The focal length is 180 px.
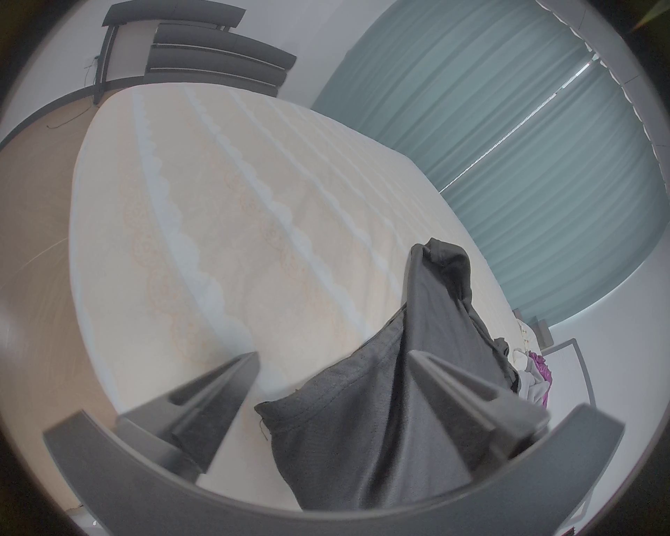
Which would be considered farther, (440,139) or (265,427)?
(440,139)

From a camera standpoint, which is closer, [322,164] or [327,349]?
[327,349]

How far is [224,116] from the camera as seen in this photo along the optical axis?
0.167 metres

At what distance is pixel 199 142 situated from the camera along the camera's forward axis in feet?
0.415

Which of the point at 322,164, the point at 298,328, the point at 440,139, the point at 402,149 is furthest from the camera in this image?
the point at 402,149

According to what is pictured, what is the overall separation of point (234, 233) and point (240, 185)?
52mm

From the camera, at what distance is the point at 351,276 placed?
0.156 meters

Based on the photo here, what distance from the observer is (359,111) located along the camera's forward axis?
1388 millimetres

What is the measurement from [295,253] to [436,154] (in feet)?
5.429

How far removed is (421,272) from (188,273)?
0.239 metres

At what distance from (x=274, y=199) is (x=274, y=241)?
0.045 metres

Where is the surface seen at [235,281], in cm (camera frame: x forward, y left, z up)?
(9.8, 5.8, -0.8)

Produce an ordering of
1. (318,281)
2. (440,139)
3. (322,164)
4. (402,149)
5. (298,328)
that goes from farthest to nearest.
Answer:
(402,149), (440,139), (322,164), (318,281), (298,328)

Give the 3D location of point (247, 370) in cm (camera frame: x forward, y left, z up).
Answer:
(7.6, 4.2, -5.0)

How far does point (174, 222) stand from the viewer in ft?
0.292

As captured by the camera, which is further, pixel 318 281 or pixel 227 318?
pixel 318 281

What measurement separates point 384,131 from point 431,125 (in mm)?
422

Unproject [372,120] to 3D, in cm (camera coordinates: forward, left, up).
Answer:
(137.0, -35.4, 137.3)

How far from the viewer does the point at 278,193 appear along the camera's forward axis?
154 mm

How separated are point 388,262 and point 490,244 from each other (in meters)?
1.604

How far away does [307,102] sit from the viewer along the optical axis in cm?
153.2

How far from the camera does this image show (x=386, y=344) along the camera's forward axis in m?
0.136

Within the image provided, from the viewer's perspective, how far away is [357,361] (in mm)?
116
